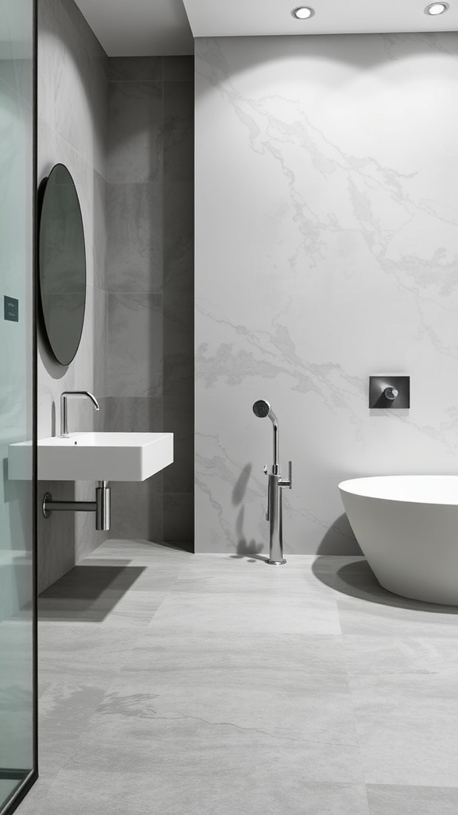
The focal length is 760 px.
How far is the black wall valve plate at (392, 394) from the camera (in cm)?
380.9
